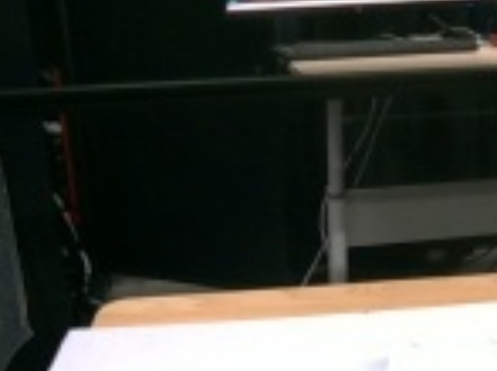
Q1. Which has more distance from the camera: the surface at (42, 150) or the surface at (241, 24)?
a) the surface at (241, 24)
b) the surface at (42, 150)
A1. a

Q2. Depth reading at the surface at (55, 322)?
a) 168cm
b) 88cm
A2. a

Q3. Checking: how far is the surface at (221, 51) from the surface at (38, 274)?
a) 125cm
b) 55cm
c) 83cm
A3. c

